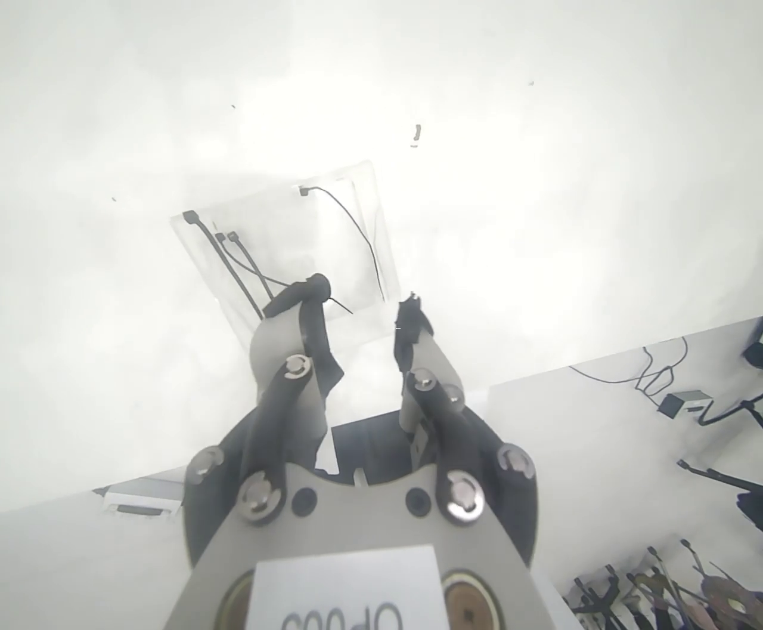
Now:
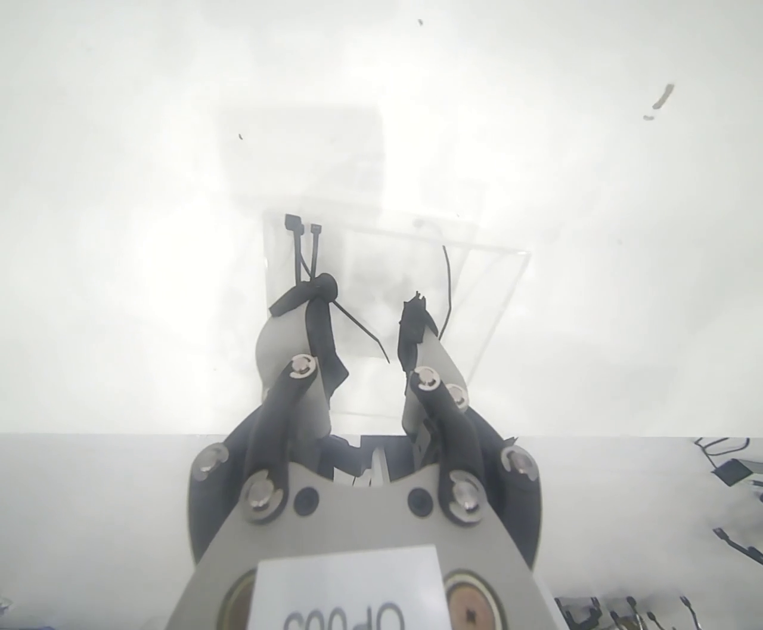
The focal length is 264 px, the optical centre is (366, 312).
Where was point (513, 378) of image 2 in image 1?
hidden
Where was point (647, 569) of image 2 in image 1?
[640, 520]
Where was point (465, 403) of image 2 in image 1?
moved
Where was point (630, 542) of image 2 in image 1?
[618, 498]
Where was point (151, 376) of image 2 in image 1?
[73, 426]
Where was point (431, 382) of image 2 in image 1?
moved
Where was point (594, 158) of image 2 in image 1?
[392, 176]
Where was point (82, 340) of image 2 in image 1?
out of view
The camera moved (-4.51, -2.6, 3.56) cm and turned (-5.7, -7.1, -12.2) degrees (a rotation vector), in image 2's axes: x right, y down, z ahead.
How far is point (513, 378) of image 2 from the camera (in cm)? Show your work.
Match in image 1: hidden, so can't triangulate
Depth by eye ≈ 18.1 cm
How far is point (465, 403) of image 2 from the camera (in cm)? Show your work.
Match in image 1: it moved, so can't triangulate
Depth by eye ≈ 8.6 cm
